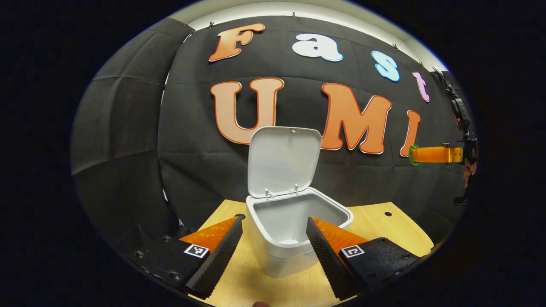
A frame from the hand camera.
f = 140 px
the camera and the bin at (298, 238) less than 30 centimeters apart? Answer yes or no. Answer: No.
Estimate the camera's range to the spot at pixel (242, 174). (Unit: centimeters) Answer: It's about 70.1 centimeters away.
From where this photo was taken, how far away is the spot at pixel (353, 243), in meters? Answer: Maybe 0.073 meters.
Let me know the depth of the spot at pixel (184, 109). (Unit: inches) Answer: 21.1 inches from the camera.
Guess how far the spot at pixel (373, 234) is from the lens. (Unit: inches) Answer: Depth: 17.9 inches.
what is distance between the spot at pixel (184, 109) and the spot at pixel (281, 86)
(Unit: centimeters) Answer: Approximately 47.8 centimeters.
